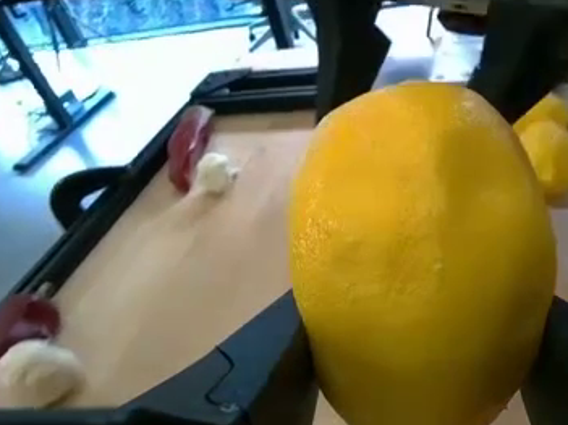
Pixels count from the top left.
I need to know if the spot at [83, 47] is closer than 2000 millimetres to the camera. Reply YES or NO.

NO.

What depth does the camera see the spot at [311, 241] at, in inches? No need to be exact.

The camera is 3 inches from the spot at [311, 241].

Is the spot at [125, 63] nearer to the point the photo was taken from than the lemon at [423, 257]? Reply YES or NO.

NO.

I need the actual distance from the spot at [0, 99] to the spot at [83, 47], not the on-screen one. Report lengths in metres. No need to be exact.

They're about 0.66 metres apart.

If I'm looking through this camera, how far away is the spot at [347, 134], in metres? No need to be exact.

Roughly 0.09 metres.

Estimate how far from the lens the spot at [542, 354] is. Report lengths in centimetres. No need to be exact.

I'd estimate 8 centimetres.

